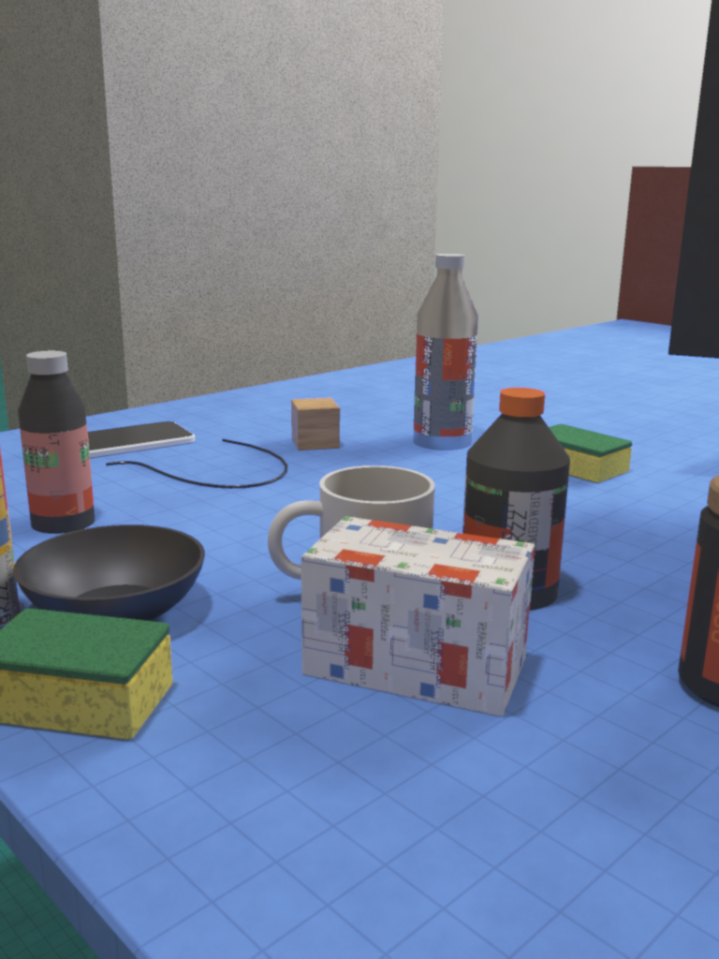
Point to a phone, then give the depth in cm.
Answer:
(137, 438), 97.0 cm

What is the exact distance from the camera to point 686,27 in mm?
2554

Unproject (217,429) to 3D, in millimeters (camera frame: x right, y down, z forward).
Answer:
(-163, -58, 1039)

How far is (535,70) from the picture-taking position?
9.318 ft

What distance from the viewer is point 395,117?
1819mm

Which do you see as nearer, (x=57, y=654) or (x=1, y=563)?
(x=57, y=654)

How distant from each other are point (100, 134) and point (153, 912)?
1.330m

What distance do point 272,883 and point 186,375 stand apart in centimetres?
132.4

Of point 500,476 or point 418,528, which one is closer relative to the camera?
point 418,528

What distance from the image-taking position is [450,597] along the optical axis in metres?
0.483

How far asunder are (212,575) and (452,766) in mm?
271

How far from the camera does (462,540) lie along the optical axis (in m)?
0.532

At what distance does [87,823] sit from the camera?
410 mm

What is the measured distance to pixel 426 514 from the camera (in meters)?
0.598

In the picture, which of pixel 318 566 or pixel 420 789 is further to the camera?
pixel 318 566

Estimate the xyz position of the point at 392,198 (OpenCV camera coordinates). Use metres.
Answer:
(0.069, -0.582, 1.867)

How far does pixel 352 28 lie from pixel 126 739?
5.150ft

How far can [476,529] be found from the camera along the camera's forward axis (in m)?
0.611
